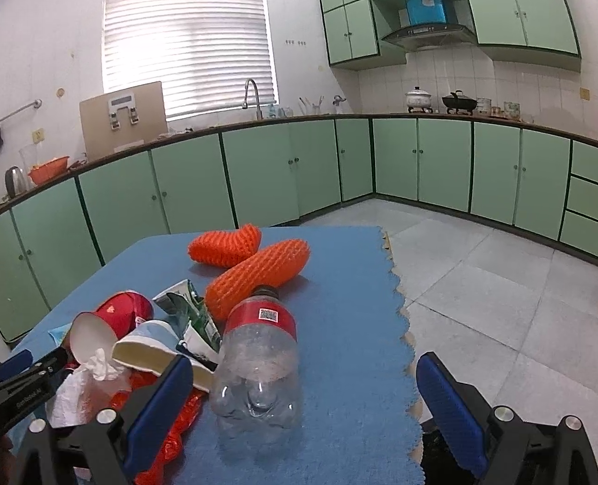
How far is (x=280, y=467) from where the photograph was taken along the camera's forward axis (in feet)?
0.454

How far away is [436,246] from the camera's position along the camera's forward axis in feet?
5.052

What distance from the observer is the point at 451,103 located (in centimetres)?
181.6

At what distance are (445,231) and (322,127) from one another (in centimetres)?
116.0

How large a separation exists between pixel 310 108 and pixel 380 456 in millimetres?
2782

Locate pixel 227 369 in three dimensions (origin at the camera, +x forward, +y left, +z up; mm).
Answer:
(161, 45, -78)

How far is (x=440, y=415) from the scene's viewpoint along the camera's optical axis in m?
0.077

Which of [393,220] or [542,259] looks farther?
[393,220]

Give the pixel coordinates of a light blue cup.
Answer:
[152, 344]

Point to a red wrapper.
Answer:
(170,436)

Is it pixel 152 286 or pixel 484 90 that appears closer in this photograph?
pixel 152 286

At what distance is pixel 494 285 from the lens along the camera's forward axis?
1102 millimetres

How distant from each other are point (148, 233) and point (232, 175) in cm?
61.8

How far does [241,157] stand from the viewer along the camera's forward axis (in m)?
1.703

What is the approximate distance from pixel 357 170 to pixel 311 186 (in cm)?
52.2

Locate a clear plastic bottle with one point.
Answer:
(258, 367)

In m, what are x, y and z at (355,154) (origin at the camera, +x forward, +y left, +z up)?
(2.306, -0.475, 0.752)

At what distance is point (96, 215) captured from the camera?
125.3 centimetres

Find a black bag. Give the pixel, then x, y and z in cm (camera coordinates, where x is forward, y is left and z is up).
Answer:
[443,478], at (32.1, -25.9, -40.9)

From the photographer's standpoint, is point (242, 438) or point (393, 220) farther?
point (393, 220)

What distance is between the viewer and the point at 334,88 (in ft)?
8.668
